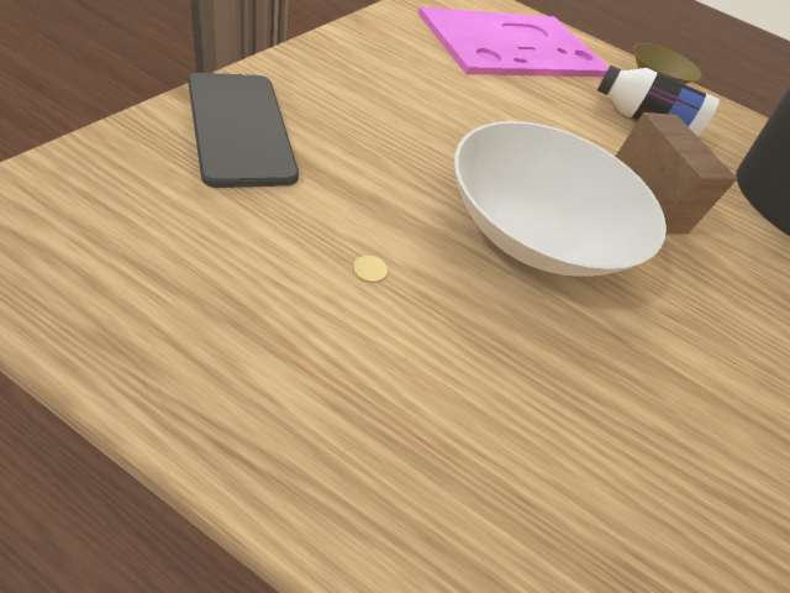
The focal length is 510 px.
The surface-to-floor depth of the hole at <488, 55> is 0.2 inches.
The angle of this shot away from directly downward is 41°.
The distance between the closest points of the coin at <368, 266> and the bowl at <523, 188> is 2.9 inches.
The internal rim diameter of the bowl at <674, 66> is 3.6 inches.
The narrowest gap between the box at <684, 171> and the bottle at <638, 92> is 3.5 inches.
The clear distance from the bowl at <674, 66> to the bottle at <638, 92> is 2.1 inches.
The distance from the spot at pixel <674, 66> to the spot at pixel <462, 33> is 11.9 inches.
